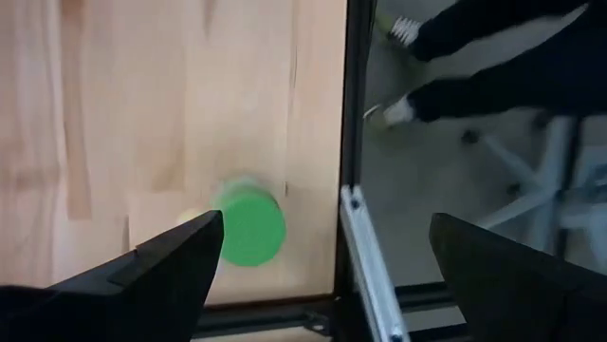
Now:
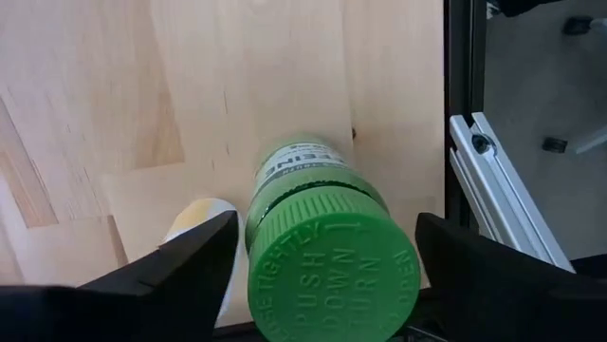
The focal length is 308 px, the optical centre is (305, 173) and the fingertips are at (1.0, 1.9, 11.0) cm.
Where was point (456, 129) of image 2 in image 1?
[344, 194]
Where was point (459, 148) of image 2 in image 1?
[344, 205]
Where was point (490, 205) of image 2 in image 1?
[356, 245]
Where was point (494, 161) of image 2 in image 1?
[360, 216]
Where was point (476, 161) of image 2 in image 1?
[351, 215]
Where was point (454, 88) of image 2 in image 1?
[346, 166]
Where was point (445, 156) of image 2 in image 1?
[337, 209]
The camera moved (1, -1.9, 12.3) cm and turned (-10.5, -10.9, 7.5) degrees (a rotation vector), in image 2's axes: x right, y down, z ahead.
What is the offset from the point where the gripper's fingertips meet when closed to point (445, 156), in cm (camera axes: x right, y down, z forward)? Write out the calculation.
Same point in image 1: (337, 209)
Lens distortion: small
Corrected for the turn = (337, 209) rotated by (10.5, 10.9, -7.5) degrees = (399, 144)
Shift in x = 399 - 445 = -46 px
Pixels from centre = 399 - 305 = 94 px
Depth = (focal length · move right - pixels from centre · move ahead) / shift = (308 · 1 - 94 · 12.3) / (-46) = (308 - 1156.2) / (-46) = -848.2 / (-46) = 18.4 cm
Right of the camera = (x - centre x) · depth / focal length = (445 - 305) · 18.4 / 308 = 8.4 cm
Down from the camera = (y - centre y) · depth / focal length = (156 - 173) · 18.4 / 308 = -1.0 cm
From the fingertips = (right, down, depth) - fingertips = (8.4, -1.0, 18.4) - (1.0, 1.9, 11.0) = (7.4, -2.9, 7.4) cm
Between the fingers? no
